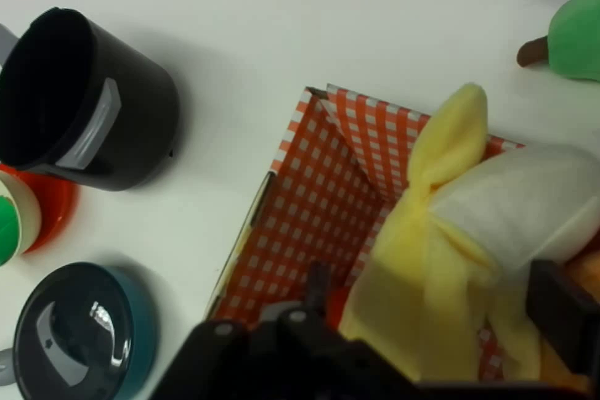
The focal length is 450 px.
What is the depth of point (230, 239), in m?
0.339
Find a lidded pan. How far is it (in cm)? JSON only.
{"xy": [85, 346], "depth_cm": 31.8}
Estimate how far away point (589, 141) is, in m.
0.273
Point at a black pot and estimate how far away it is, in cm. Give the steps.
Position in the image: (147, 116)
Opposite edges: (66, 179), (101, 28)
Size in pixels = √((101 − 66)² + (179 − 28)²) = 155 px
Real size ≈ 10.2 cm
Distance = focal length × real size ÷ size in pixels = 450 × 10.2 ÷ 155 = 29.6 cm
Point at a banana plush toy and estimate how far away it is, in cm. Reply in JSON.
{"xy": [399, 253], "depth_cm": 17.4}
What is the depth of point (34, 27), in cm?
32.3
